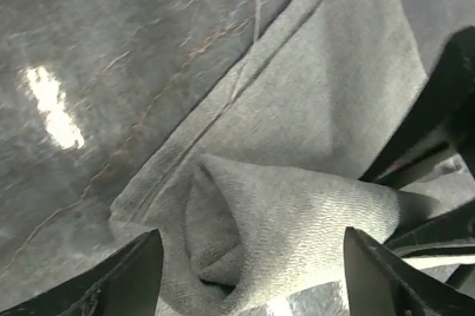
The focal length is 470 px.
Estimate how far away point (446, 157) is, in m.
0.226
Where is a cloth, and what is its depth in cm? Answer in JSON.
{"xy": [252, 193], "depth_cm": 17.2}
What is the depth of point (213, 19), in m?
0.184
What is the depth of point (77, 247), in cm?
16.5
